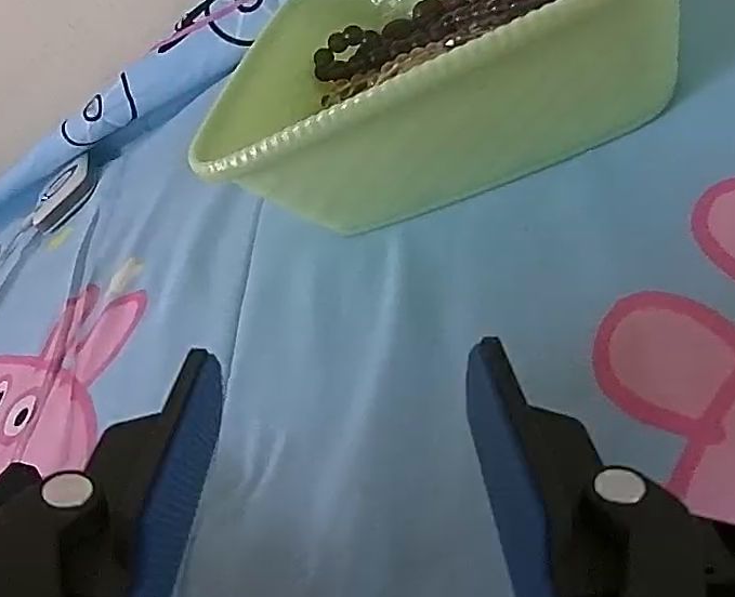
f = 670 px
Operator: What's the camera depth reading for the pale green basket at pixel [475, 121]? Give it in cm. Digits only.
Robot: 17.4
Operator: Which of the spot at pixel [134, 116] or the spot at pixel [639, 334] is the shorter distance from the camera?
Robot: spot at pixel [639, 334]
Operator: Distance of the spot at pixel [464, 31] from the lens? Give it in cm. Digits only.
Robot: 24.0
Operator: Could you check if the spot at pixel [359, 120] is closer to the camera than 7 centimetres?
Robot: no
Operator: How far away from the viewer does the spot at pixel [371, 216] sit? Give it in cm. Digits only.
Robot: 21.6
Operator: How far off is the spot at pixel [640, 284] from whoever took this picture? Give it in cm. Digits only.
Robot: 14.7
